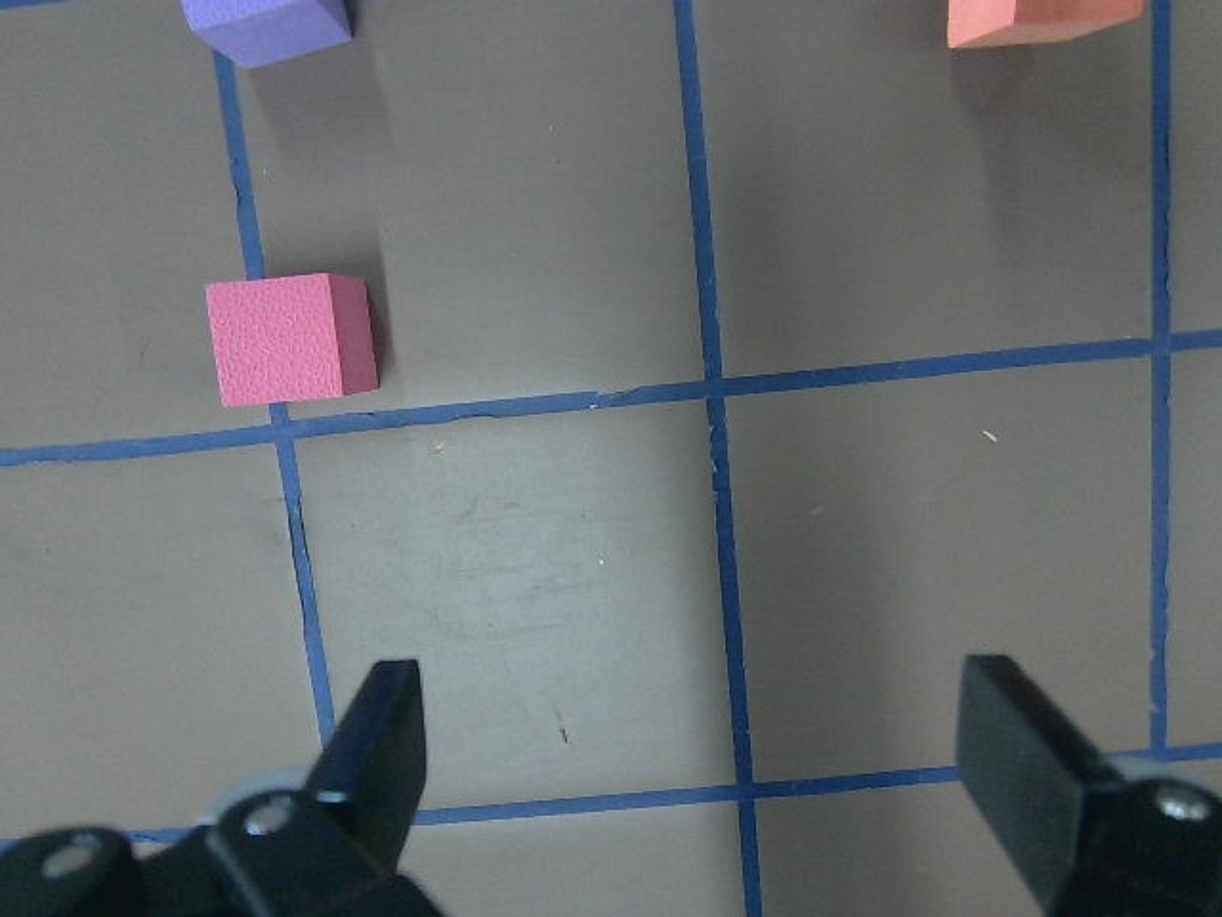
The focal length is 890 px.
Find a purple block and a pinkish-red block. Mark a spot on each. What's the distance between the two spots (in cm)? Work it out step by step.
Purple block: at (256, 33), depth: about 42.3 cm
Pinkish-red block: at (291, 335), depth: about 42.5 cm
Difference in the image plane: about 14.4 cm
Depth difference = 42.5 - 42.3 = 0.2 cm
Total distance = sqrt(difference in the image plane^2 + depth difference^2) = sqrt(14.4^2 + 0.2^2) = 14.4 cm
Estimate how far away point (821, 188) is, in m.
0.47
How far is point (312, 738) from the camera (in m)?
0.52
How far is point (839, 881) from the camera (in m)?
0.53
